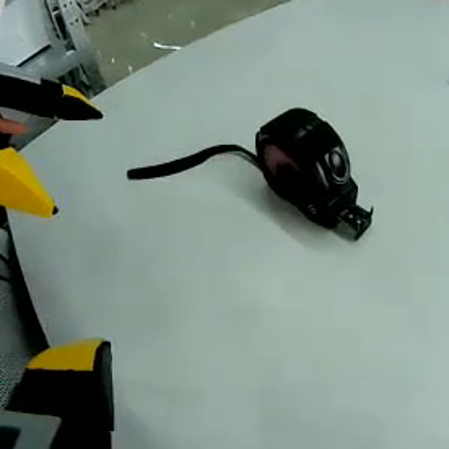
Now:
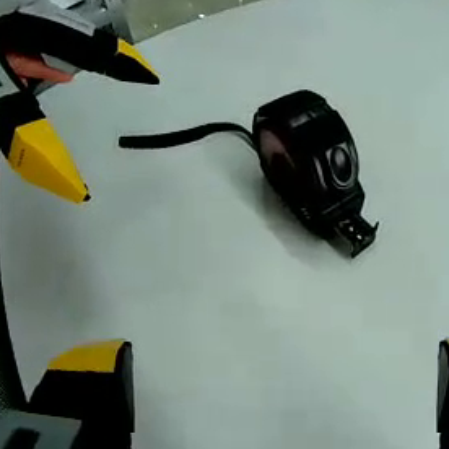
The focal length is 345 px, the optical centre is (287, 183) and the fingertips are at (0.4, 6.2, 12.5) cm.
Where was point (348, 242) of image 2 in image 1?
[350, 227]
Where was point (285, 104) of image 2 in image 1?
[283, 122]
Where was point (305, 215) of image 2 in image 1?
[311, 211]
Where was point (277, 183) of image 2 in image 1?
[281, 188]
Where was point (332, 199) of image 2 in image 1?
[333, 194]
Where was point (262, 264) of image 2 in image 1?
[274, 258]
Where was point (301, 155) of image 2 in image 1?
[305, 161]
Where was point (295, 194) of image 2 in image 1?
[301, 195]
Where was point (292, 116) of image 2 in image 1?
[293, 131]
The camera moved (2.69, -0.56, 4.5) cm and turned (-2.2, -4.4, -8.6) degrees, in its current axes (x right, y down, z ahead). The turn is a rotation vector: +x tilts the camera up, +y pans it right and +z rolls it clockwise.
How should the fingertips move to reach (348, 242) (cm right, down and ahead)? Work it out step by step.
Same point in image 1: (350, 227)
Lens distortion: small
Without the rotation = (350, 227) rotated by (2.2, 4.4, 8.6) degrees = (371, 225)
Parallax in x = 371 - 348 = 23 px
Pixels from centre = 371 - 287 = 84 px
Depth = (focal length × move right - pixels from centre × move ahead) / parallax = (345 × 2.69 - 84 × 4.5) / 23 = (928.05 - 378) / 23 = 550.05 / 23 = 23.9 cm
Right of the camera = (x - centre x) × depth / focal length = (348 - 287) × 23.9 / 345 = 4.2 cm
Down from the camera = (y - centre y) × depth / focal length = (242 - 183) × 23.9 / 345 = 4.1 cm
Offset = (right, down, depth) - fingertips = (4.2, 4.1, 23.9) - (0.4, 6.2, 12.5) = (3.8, -2.1, 11.4) cm
Between the fingers? no
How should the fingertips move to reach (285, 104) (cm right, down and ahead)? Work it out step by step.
Same point in image 1: (283, 122)
Lens distortion: small
Without the rotation = (283, 122) rotated by (2.2, 4.4, 8.6) degrees = (320, 110)
Parallax in x = 320 - 285 = 35 px
Pixels from centre = 320 - 287 = 33 px
Depth = (focal length × move right - pixels from centre × move ahead) / parallax = (345 × 2.69 - 33 × 4.5) / 35 = (928.05 - 148.5) / 35 = 779.55 / 35 = 22.3 cm
Right of the camera = (x - centre x) × depth / focal length = (285 - 287) × 22.3 / 345 = -0.1 cm
Down from the camera = (y - centre y) × depth / focal length = (104 - 183) × 22.3 / 345 = -5.1 cm
Offset = (right, down, depth) - fingertips = (-0.1, -5.1, 22.3) - (0.4, 6.2, 12.5) = (-0.5, -11.3, 9.8) cm
Between the fingers? no
